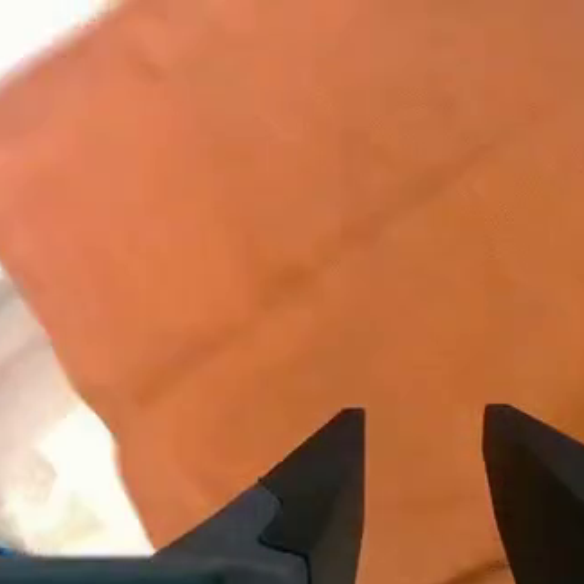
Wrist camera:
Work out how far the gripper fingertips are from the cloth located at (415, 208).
~99 mm
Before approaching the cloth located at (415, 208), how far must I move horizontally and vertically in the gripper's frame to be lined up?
right 3 mm, then up 28 mm
